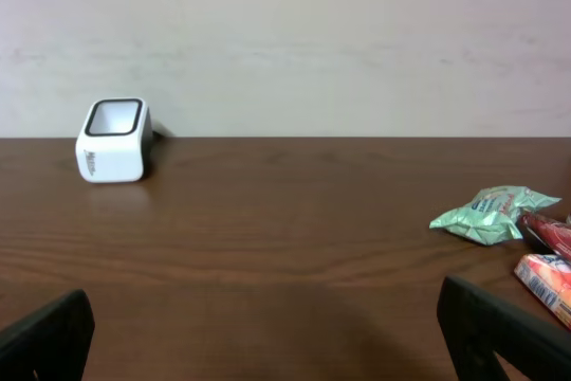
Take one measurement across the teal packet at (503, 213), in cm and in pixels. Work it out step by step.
True size ≈ 13.6 cm
Edges: (432, 228), (556, 202)
Apparent size = √((556 - 432)² + (228 - 202)²) = 127 px
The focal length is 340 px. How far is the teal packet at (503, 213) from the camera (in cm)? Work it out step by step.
Distance = focal length × true size / apparent size = 340 × 13.6 / 127 = 36.4 cm
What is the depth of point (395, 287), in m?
0.317
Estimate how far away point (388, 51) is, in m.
0.516
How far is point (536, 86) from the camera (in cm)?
53.9
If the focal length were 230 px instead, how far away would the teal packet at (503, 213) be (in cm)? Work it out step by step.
Distance = focal length × true size / apparent size = 230 × 13.6 / 127 = 24.6 cm
